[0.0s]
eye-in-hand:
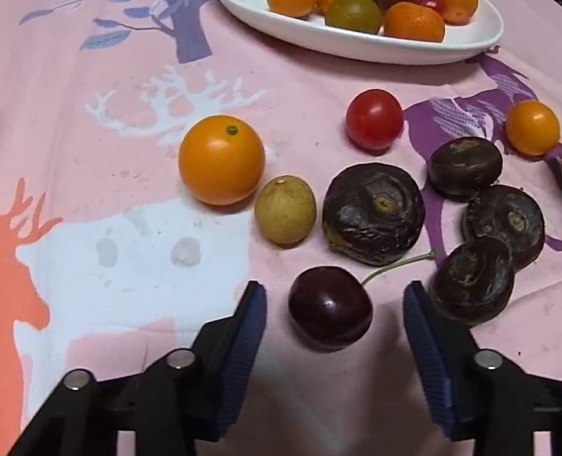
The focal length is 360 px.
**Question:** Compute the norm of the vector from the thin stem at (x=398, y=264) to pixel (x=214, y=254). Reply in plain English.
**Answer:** The straight-line distance between the thin stem at (x=398, y=264) and pixel (x=214, y=254) is 77 mm.

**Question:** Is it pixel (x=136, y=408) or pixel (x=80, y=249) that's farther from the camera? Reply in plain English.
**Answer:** Of pixel (x=136, y=408) and pixel (x=80, y=249), the one farther from the camera is pixel (x=80, y=249).

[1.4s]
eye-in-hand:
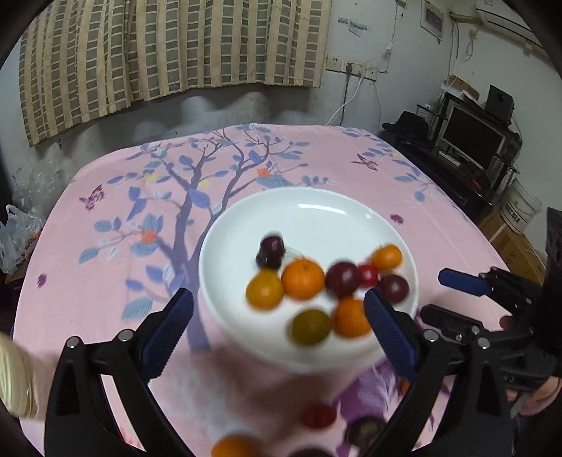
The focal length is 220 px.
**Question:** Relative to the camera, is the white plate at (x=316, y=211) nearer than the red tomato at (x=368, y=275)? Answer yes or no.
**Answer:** no

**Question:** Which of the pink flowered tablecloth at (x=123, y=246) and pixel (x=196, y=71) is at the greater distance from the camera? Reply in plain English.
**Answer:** Of the pink flowered tablecloth at (x=123, y=246) and pixel (x=196, y=71), the one farther from the camera is pixel (x=196, y=71).

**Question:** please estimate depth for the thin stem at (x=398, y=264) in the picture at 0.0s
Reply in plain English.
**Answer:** The distance between the lens and the thin stem at (x=398, y=264) in the picture at 0.0s is 147 mm.

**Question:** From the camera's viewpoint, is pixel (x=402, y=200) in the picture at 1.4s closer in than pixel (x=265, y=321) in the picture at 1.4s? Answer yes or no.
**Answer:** no

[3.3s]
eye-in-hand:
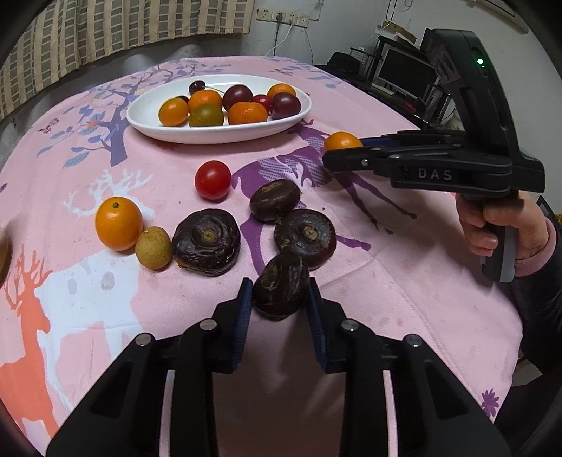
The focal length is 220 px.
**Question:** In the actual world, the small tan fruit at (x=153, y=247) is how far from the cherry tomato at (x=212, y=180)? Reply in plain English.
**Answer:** The straight-line distance between the small tan fruit at (x=153, y=247) and the cherry tomato at (x=212, y=180) is 68 mm.

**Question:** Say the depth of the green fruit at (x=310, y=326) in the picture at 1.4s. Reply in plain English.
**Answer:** Measured from the camera, the green fruit at (x=310, y=326) in the picture at 1.4s is 171 mm away.

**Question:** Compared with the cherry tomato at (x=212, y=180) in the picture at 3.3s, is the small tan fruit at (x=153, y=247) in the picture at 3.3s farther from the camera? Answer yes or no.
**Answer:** no

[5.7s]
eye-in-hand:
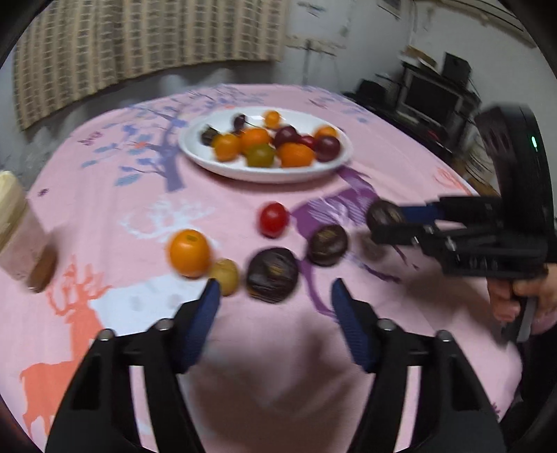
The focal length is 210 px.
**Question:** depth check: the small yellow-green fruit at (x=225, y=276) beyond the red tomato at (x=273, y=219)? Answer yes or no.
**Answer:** no

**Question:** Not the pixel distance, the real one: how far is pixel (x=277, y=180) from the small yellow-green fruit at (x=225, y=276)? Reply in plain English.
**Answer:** The Euclidean distance from pixel (x=277, y=180) to the small yellow-green fruit at (x=225, y=276) measures 124 mm.

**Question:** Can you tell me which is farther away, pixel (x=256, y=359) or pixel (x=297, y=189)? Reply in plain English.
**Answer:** When pixel (x=256, y=359) and pixel (x=297, y=189) are compared by camera distance, the farther is pixel (x=297, y=189).

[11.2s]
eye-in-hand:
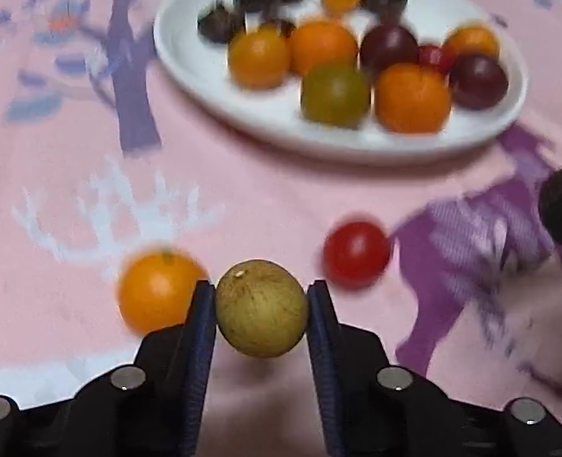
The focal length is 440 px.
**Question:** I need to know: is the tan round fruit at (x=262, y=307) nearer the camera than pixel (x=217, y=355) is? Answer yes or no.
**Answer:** yes

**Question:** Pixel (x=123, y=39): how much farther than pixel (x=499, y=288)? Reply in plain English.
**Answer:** The additional distance from the camera to pixel (x=123, y=39), beyond pixel (x=499, y=288), is 93 mm.

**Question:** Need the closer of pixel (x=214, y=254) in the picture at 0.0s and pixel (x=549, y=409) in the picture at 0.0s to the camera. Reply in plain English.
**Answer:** Looking at pixel (x=214, y=254) in the picture at 0.0s and pixel (x=549, y=409) in the picture at 0.0s, what sits nearer the lens is pixel (x=549, y=409) in the picture at 0.0s.

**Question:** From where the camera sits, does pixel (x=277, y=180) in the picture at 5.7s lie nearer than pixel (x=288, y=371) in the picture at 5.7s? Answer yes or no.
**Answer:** no

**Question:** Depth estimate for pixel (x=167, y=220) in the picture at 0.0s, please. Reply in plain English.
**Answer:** Pixel (x=167, y=220) in the picture at 0.0s has a depth from the camera of 155 mm.

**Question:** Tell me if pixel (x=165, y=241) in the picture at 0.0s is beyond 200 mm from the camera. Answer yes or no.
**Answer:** no

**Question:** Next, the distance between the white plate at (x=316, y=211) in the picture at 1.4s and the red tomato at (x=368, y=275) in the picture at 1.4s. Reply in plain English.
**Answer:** Going straight from the white plate at (x=316, y=211) in the picture at 1.4s to the red tomato at (x=368, y=275) in the picture at 1.4s covers 131 mm.

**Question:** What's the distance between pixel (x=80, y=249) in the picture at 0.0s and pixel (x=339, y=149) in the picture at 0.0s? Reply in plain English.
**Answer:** The distance of pixel (x=80, y=249) in the picture at 0.0s from pixel (x=339, y=149) in the picture at 0.0s is about 135 mm.

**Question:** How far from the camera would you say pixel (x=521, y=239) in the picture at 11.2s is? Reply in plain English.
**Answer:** Pixel (x=521, y=239) in the picture at 11.2s sits 214 mm from the camera.

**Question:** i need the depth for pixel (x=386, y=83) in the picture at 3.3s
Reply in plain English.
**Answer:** From where the picture was taken, pixel (x=386, y=83) in the picture at 3.3s is about 1127 mm away.

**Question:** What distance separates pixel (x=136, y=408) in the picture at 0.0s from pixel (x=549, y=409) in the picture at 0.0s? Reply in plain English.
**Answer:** The estimated distance from pixel (x=549, y=409) in the picture at 0.0s to pixel (x=136, y=408) in the picture at 0.0s is 90 mm.

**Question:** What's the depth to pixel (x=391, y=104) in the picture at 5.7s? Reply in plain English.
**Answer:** The distance from the camera to pixel (x=391, y=104) in the picture at 5.7s comes out to 1241 mm.

